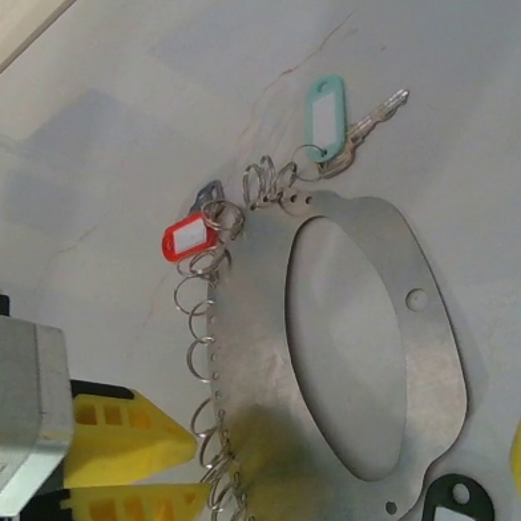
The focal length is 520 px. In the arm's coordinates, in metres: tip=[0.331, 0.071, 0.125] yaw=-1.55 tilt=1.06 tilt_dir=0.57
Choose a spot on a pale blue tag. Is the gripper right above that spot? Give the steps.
Pale blue tag: at (324, 114)
Going straight down, the gripper lands at: (485, 440)
Gap right in the picture: about -0.054 m
Gap up in the picture: about 0.151 m
Picture right, in the arm's axes = (cos(yaw), sin(yaw)) = (cos(-1.55), sin(-1.55)) = (0.021, -1.000)
Picture up, in the arm's axes = (-sin(yaw), cos(yaw)) = (1.000, 0.021)
Move = gap right * picture right + gap up * picture up = -0.054 * (0.021, -1.000) + 0.151 * (1.000, 0.021) = (0.150, 0.057) m
New position = tip + move = (0.331, 0.071) + (0.150, 0.057) = (0.481, 0.128) m
Distance to move = sqrt(0.150^2 + 0.057^2) = 0.160 m
Lined up (within 0.02 m)? 0.160 >= 0.02, so no
